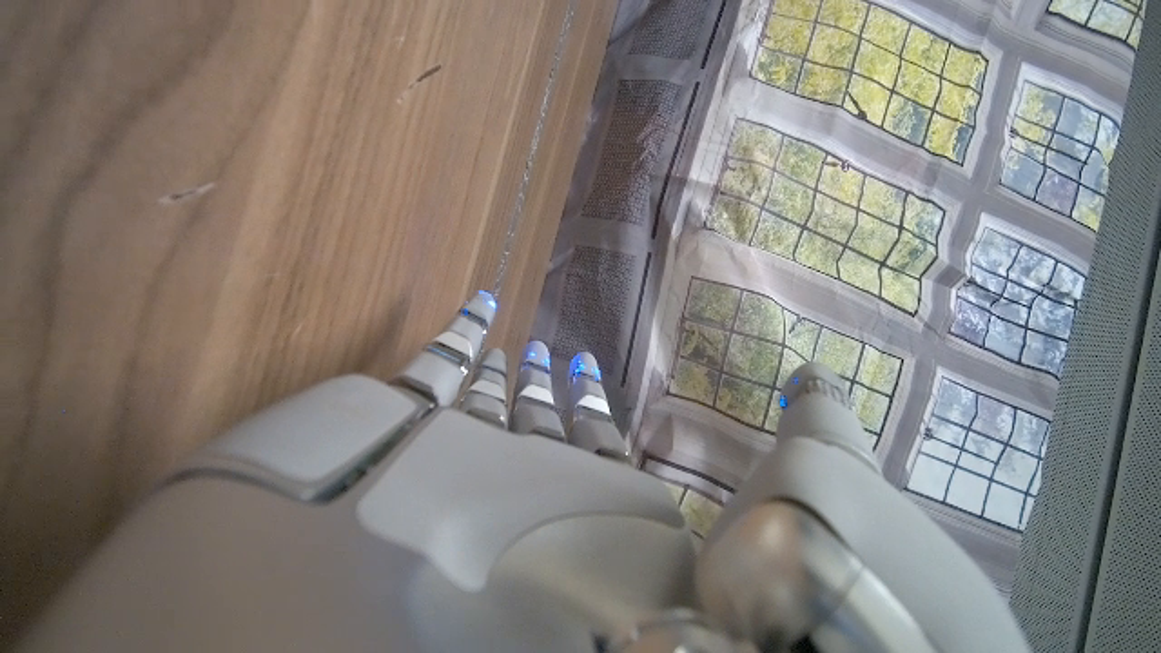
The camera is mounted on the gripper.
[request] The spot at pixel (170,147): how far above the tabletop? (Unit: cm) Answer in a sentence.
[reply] Its height is 0.0cm.
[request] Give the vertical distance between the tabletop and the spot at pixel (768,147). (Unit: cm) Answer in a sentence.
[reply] Its height is 26.2cm.
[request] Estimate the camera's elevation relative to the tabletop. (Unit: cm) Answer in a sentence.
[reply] The camera is at 9.7cm.
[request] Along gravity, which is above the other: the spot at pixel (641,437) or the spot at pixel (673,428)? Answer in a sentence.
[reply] The spot at pixel (673,428) is higher.
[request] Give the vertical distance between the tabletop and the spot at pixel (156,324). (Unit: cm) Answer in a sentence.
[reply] It's 0.0cm up.
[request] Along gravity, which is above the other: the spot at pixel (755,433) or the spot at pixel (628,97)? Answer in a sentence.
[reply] It's the spot at pixel (755,433).
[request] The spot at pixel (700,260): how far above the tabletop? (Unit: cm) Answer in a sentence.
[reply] Its height is 20.9cm.
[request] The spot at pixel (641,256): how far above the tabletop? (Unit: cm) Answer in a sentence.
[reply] Its height is 13.0cm.
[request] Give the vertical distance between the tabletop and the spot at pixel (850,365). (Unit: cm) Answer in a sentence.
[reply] It's 45.4cm up.
